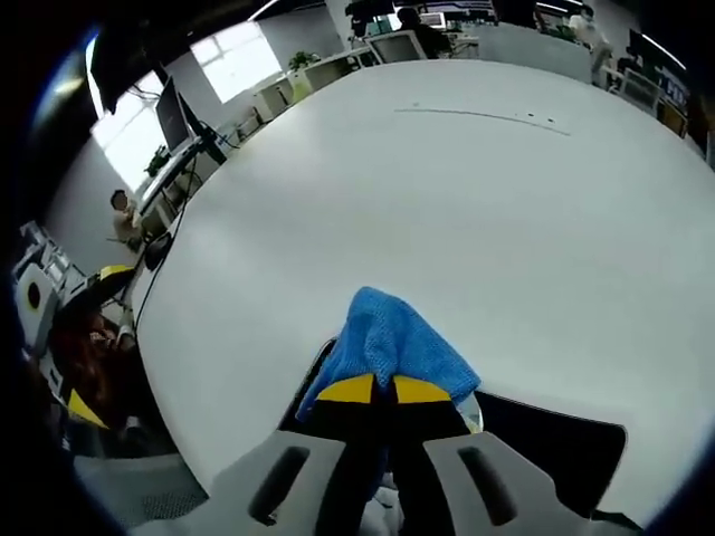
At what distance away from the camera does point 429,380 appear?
0.099 m

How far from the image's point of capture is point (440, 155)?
23.4 centimetres

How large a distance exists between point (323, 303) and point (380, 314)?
7.1 centimetres

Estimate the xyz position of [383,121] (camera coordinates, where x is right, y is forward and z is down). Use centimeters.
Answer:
(2.3, 32.7, -24.6)

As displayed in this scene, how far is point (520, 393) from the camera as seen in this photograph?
102 millimetres

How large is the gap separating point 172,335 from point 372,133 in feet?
1.331

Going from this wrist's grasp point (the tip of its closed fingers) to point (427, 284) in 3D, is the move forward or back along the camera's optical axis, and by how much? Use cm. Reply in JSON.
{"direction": "forward", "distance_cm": 3.2}

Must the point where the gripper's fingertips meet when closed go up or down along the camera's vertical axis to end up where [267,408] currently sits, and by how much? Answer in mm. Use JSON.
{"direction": "down", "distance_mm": 47}

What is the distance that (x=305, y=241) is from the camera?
8.65 inches

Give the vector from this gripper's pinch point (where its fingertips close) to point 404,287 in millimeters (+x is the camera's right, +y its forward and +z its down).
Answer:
(14, 36, -44)

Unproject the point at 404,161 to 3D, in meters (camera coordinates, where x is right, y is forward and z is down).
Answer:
(0.040, 0.245, -0.126)

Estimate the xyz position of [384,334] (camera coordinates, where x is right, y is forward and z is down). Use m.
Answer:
(0.008, 0.112, 0.031)

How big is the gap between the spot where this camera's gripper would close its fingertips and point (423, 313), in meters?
0.043

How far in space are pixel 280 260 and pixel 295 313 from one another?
6.3cm

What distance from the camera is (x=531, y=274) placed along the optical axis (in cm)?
13.8

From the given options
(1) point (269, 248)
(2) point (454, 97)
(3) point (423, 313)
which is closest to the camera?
(3) point (423, 313)

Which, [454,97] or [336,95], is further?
[336,95]

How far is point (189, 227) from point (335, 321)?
1.399 ft

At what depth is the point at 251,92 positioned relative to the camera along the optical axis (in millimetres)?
2998

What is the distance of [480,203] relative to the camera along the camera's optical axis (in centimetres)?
18.3

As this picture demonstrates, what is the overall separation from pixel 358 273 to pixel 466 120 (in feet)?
0.923

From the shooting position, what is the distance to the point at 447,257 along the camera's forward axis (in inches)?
6.53

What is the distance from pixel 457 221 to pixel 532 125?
0.243 m

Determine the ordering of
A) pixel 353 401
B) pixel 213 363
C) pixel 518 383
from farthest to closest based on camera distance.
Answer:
pixel 213 363 > pixel 518 383 > pixel 353 401

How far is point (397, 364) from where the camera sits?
0.349 ft

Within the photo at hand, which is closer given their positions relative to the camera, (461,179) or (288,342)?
(288,342)
